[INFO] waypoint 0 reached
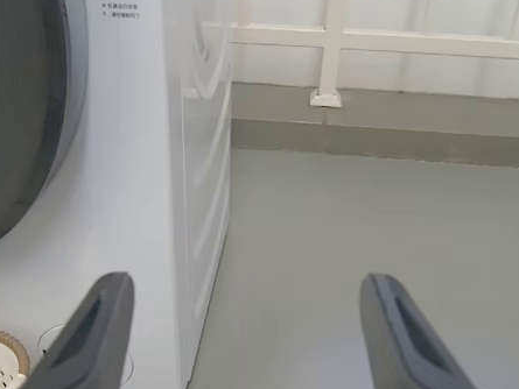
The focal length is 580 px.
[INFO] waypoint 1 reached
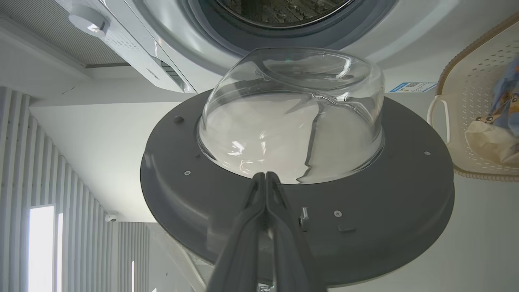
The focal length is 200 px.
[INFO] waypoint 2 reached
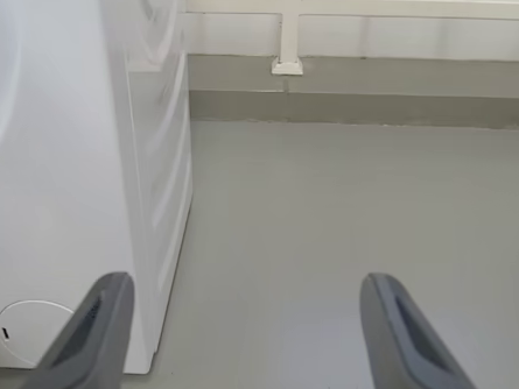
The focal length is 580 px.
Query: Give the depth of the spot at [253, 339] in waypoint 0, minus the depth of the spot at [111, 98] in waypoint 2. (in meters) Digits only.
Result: 0.320
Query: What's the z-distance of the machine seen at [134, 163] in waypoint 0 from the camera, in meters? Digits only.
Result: 0.486
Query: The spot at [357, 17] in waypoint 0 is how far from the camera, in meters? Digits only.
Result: 1.308
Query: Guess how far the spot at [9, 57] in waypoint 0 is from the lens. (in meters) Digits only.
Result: 0.402
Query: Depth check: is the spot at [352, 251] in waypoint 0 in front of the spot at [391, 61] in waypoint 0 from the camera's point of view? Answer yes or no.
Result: Yes.
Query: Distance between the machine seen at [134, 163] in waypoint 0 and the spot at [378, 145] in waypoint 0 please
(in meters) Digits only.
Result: 0.886
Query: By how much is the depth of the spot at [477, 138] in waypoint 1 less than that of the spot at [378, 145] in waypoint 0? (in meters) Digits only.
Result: 0.942
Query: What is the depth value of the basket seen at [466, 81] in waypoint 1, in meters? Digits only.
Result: 0.365
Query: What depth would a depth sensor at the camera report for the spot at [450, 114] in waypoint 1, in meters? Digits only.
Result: 0.377
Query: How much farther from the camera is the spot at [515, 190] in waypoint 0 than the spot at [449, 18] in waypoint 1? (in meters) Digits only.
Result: 0.868
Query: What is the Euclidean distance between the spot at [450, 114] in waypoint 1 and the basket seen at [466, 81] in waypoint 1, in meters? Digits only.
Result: 0.069
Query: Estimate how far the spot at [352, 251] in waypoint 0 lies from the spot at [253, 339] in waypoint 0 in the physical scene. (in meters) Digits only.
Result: 0.267
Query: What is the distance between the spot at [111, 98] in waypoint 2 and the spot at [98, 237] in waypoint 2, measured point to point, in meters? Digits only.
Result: 0.141
